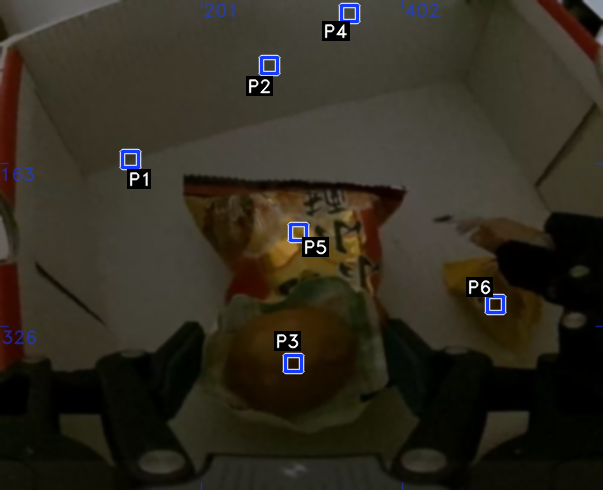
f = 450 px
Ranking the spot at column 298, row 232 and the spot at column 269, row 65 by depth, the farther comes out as the spot at column 269, row 65.
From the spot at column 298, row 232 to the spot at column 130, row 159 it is 14.1 centimetres.
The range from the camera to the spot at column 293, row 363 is 13.4 centimetres.
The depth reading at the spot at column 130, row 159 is 25.5 centimetres.
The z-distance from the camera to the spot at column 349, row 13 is 21.9 centimetres.
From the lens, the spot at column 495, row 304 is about 20.5 centimetres away.
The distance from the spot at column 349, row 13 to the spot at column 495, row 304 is 16.9 centimetres.
